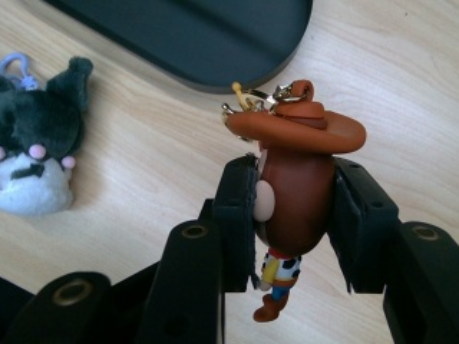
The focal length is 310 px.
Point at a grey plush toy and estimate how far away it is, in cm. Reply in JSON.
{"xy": [30, 119], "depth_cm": 23.2}
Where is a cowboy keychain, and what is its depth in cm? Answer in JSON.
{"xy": [303, 132], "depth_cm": 7.5}
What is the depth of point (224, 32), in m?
0.28
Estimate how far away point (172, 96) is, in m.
0.28
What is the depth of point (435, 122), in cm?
28.6
